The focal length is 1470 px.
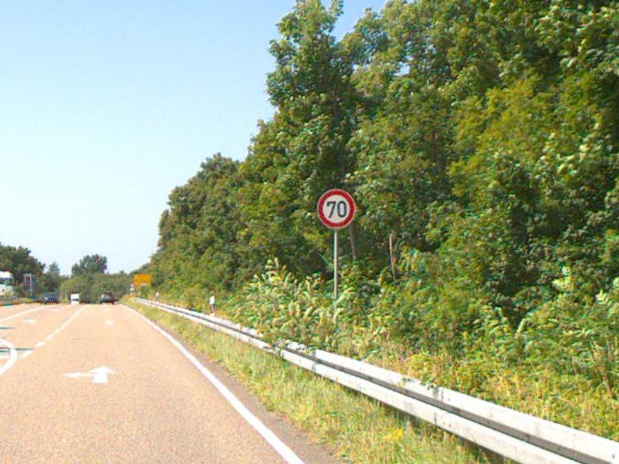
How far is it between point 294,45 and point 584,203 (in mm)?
19569

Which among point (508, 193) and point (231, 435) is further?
point (508, 193)

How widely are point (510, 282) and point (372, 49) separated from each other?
777 inches

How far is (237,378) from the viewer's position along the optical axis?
997 inches

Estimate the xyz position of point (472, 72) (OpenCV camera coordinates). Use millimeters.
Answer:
(4575, -4302, 42977)

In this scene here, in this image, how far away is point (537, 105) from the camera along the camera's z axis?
3043 cm

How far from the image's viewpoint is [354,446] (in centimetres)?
1322

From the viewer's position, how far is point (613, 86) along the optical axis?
77.7 ft

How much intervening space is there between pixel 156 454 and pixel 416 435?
320cm

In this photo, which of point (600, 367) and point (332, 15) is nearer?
point (600, 367)

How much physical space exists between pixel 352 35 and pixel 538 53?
1756 centimetres

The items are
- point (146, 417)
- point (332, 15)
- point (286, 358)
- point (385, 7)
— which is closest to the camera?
point (146, 417)

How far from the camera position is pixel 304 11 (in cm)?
4287

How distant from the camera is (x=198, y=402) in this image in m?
20.1

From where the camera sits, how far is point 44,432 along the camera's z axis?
1555cm

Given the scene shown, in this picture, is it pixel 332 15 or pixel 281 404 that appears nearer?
pixel 281 404

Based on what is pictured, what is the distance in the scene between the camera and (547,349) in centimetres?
1918

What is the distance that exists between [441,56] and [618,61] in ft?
94.5

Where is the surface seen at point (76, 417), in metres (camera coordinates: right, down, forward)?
(-2.82, 2.13, 17.62)

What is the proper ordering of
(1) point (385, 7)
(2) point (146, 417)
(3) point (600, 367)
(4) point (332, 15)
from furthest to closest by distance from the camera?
(1) point (385, 7) > (4) point (332, 15) > (2) point (146, 417) > (3) point (600, 367)

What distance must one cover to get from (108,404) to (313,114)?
23.3 m

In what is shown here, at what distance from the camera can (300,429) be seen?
16239mm

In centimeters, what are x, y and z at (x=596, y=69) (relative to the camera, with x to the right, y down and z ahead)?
(428, -232, 2299)
